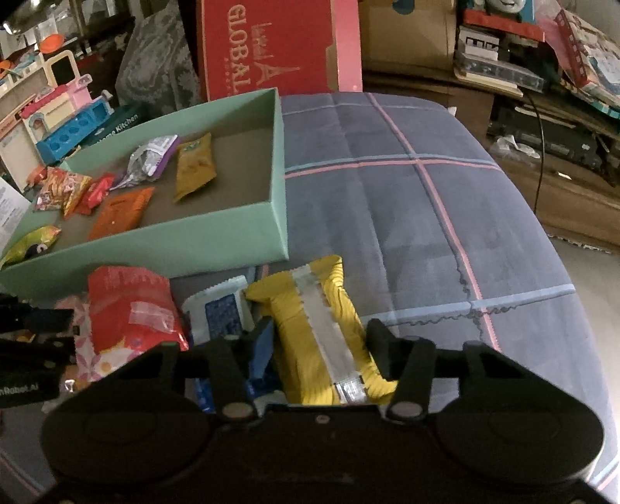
- Point (300, 132) to point (493, 226), how far (mm)?
- Looks like 252 mm.
- Say which is nearer to the lens: point (117, 327) or point (479, 474).
- Point (479, 474) is closer to the camera.
- How far back from the lens is point (438, 408) (mm)?
- Somewhere near 136 mm.
- Guess how far point (357, 262) is from the lens. (in mm)
- Roughly 206 mm from the viewpoint.
- i need the depth for point (143, 301)
(in mm)
- Somewhere near 156 mm.
- Which is the far one, point (300, 132) or point (493, 226)?
- That would be point (300, 132).
- How far are point (438, 408) and point (117, 327) from each other (mm)?
- My estimate is 191 mm.
